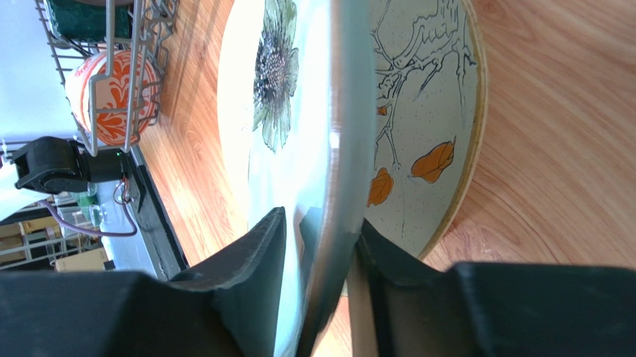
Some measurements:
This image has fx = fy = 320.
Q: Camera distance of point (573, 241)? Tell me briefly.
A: I'd say 12 cm.
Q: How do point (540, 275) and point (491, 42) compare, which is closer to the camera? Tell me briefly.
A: Point (540, 275) is the nearer one.
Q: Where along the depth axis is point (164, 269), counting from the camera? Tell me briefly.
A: 54 cm from the camera.
